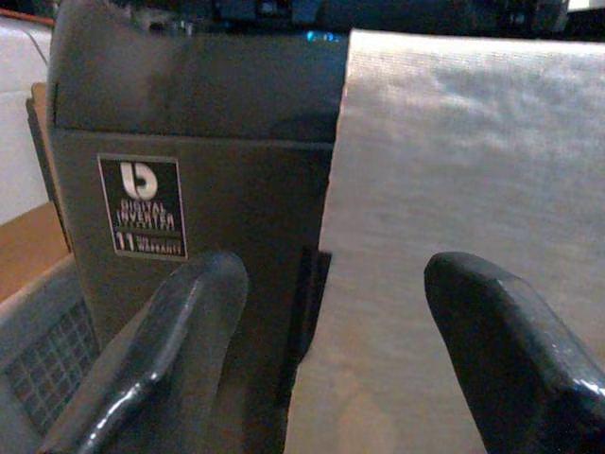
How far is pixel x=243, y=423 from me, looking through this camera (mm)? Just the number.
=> 292
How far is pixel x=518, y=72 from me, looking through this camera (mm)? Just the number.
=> 186
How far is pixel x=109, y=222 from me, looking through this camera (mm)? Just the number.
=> 234
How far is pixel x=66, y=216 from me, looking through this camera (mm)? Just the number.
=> 243
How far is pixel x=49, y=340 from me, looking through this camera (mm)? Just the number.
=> 586
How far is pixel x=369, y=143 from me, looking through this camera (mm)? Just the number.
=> 193
